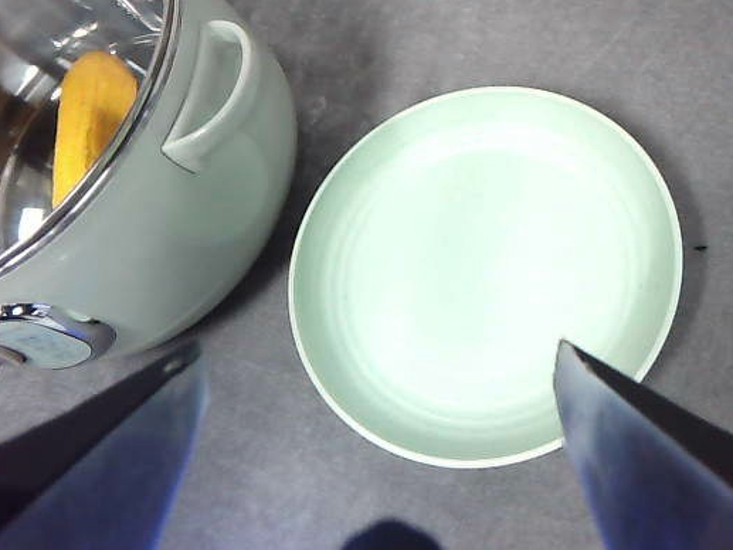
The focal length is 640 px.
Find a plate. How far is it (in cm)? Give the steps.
Position in the image: (498, 224)
Edges: (328, 402), (638, 145)
Size in the image = √((638 − 328)² + (402 − 145)²) = 403 px
Real size ≈ 19.7 cm
Distance from the camera = focal length × real size / size in the image = 640 × 19.7 / 403 = 31.3 cm
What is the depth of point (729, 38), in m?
0.338
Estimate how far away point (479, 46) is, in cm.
39.8
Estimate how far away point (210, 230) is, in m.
0.333
